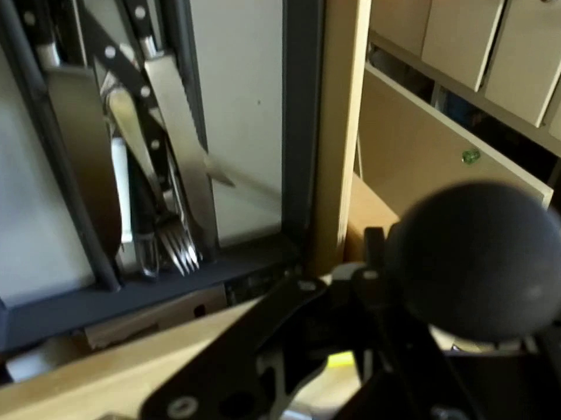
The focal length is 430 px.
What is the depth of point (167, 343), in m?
0.33
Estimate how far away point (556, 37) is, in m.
0.74
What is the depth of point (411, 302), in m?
0.09
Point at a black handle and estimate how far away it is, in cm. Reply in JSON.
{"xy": [35, 18], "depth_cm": 28.2}
